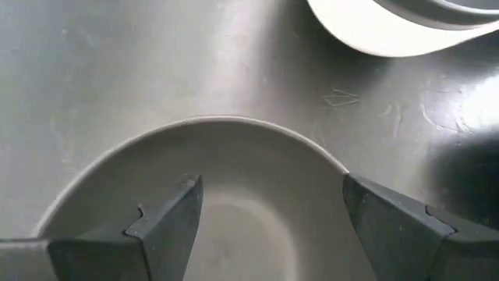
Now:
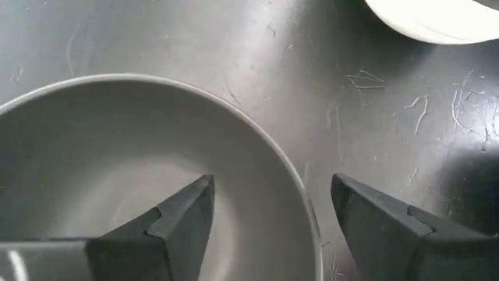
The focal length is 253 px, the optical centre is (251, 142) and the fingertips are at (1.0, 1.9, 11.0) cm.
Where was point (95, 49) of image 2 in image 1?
[78, 115]
